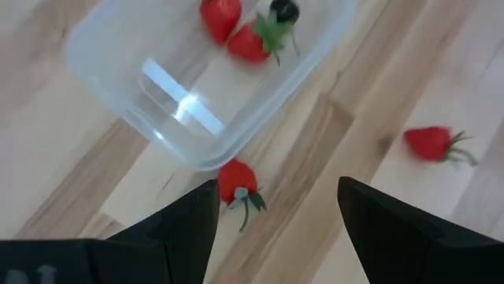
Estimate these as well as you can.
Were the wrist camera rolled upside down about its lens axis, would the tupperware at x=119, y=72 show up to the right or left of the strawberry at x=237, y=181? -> Right.
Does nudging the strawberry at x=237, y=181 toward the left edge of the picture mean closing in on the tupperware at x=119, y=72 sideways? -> Yes.
